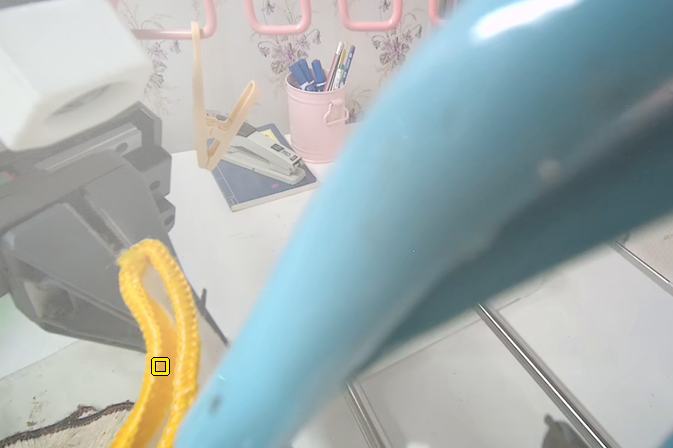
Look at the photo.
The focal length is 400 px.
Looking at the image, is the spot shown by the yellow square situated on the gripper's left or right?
Pretty sure it's left.
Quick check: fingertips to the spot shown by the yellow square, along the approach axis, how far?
1.6 centimeters from the fingertips.
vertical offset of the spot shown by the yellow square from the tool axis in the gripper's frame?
Shift 0.5 centimeters up to line up.
